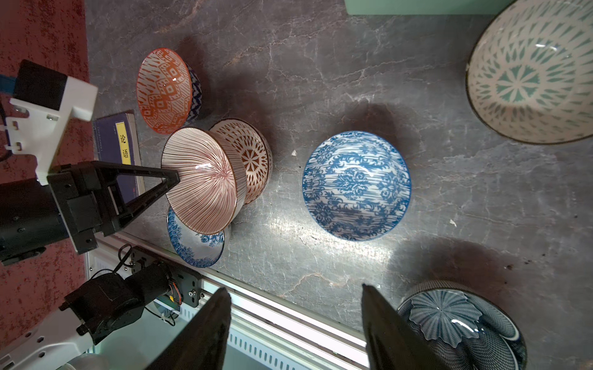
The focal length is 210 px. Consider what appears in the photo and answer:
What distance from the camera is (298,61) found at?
0.964ft

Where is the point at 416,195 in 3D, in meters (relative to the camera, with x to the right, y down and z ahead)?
(0.157, 0.016, 0.264)

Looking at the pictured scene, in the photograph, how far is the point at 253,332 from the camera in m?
0.385

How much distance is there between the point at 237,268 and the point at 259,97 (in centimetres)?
28.1

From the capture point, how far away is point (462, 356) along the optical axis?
24.1cm

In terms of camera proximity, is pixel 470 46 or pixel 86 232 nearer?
pixel 86 232

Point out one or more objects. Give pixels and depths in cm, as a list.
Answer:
- orange geometric bowl (163, 89): 35.9 cm

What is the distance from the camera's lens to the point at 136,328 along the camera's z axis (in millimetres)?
521

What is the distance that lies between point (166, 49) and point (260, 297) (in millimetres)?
400

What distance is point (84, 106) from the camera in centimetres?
18.7

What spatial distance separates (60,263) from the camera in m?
0.525

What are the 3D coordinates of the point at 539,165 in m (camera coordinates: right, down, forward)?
(0.262, -0.016, 0.220)

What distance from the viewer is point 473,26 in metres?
0.224

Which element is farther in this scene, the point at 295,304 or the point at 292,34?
the point at 295,304

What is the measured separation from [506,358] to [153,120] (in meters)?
0.536

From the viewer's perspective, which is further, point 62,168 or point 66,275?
point 66,275

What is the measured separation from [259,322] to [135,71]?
1.671ft

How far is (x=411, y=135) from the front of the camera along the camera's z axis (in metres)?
0.257
